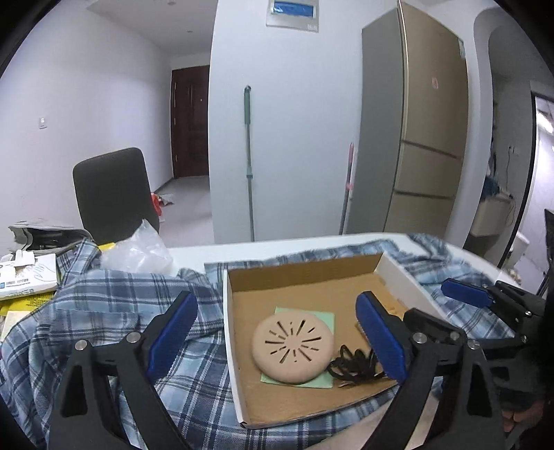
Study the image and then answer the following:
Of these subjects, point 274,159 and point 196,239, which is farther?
point 196,239

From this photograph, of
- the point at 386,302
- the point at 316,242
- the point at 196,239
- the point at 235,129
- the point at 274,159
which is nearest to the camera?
the point at 386,302

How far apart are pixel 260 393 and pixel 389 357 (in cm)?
14.5

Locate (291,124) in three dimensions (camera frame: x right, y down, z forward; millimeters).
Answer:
(85, -649, 1150)

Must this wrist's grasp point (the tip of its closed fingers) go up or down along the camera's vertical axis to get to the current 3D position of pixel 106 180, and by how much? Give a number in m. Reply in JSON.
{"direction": "up", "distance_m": 0.252}

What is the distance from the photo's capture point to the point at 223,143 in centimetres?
115.9

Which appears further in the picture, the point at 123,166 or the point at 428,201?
the point at 428,201

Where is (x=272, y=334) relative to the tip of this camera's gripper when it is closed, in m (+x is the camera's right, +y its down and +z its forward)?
(-0.004, 0.065, 0.063)

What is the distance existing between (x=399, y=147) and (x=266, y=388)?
40.84 inches

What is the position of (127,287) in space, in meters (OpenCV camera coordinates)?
(-0.172, 0.062, 0.196)

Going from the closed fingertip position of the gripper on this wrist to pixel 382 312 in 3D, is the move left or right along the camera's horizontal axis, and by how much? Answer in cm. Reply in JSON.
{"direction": "right", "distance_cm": 5.0}

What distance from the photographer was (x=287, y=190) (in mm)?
1341

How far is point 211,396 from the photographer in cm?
15.0

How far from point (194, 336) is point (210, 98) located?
125.3 centimetres

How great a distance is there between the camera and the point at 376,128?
989 mm

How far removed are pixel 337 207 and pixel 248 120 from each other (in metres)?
0.821

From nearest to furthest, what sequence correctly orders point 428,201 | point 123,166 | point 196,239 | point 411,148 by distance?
point 123,166, point 411,148, point 428,201, point 196,239

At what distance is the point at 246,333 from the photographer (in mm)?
216

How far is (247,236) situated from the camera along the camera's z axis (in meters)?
1.467

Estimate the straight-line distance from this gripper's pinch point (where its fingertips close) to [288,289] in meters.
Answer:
0.158

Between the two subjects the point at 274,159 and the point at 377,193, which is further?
the point at 274,159

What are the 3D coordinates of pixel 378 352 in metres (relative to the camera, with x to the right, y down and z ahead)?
(0.046, 0.053, 0.077)

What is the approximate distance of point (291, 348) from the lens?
0.181 meters

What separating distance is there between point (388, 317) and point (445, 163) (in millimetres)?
1211

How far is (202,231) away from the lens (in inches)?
79.76

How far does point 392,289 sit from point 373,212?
96.1 cm

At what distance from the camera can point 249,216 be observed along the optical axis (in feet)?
4.566
